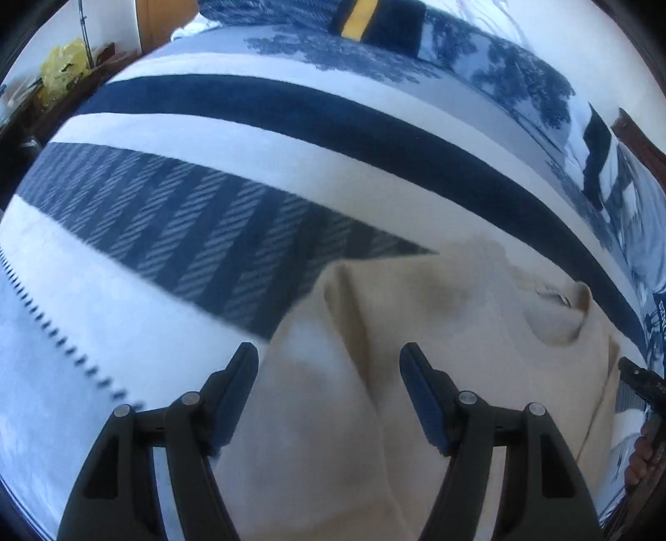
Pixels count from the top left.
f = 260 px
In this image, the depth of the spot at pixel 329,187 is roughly 18.6 centimetres.
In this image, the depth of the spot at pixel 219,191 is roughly 16.9 centimetres.
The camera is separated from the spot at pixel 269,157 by 18.8 centimetres.
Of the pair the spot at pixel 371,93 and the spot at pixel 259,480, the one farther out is the spot at pixel 371,93.
